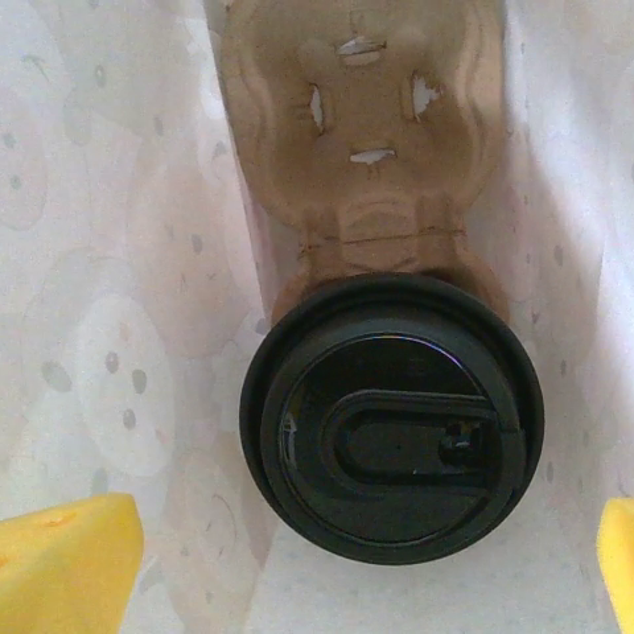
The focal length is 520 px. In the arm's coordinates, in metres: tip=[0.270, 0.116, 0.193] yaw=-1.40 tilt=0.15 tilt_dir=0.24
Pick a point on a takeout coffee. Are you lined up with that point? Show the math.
Takeout coffee: at (392, 416)
Spot straight below the gripper: (373, 411)
Offset right in the picture ≈ 0.005 m
Offset up in the picture ≈ -0.002 m
Picture right, in the arm's axes = (cos(yaw), sin(yaw)) = (cos(-1.40), sin(-1.40)) = (0.170, -0.985)
Picture up, in the arm's axes = (-sin(yaw), cos(yaw)) = (0.985, 0.170)
Move = offset right · picture right + offset up · picture up = 0.005 · (0.170, -0.985) + (-0.002) · (0.985, 0.170) = (-0.001, -0.005) m
Goal = tip + move = (0.270, 0.116) + (-0.001, -0.005) = (0.269, 0.111) m
Length of the move = √((-0.001)² + (-0.005)²) = 0.005 m
Lined up (within 0.02 m)? 0.005 < 0.02, so yes
